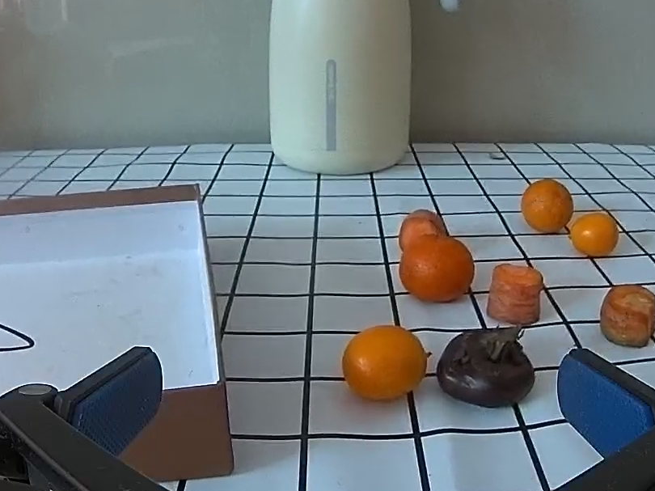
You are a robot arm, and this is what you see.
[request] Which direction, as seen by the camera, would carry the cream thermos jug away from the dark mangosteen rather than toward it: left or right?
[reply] Left
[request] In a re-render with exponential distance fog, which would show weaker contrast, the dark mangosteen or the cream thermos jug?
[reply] The cream thermos jug
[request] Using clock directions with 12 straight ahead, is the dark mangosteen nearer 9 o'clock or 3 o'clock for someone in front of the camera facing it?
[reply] 9 o'clock
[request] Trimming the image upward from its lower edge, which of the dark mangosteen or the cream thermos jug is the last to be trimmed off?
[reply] The cream thermos jug
